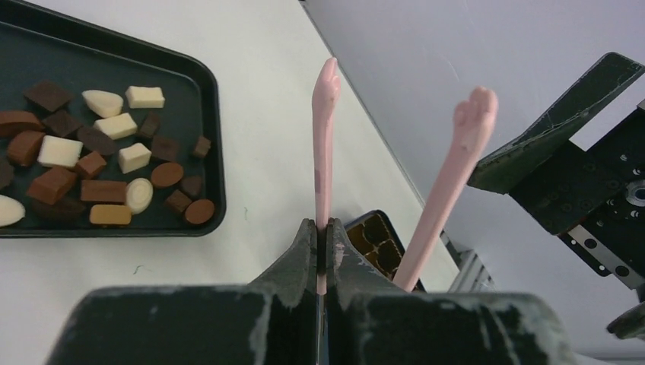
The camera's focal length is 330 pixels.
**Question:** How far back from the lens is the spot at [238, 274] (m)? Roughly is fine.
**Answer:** 0.38m

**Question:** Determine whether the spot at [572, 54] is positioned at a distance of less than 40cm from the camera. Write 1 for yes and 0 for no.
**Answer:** 0

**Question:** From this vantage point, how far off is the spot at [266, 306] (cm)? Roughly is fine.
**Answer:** 3cm

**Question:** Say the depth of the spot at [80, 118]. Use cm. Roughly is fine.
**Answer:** 33cm

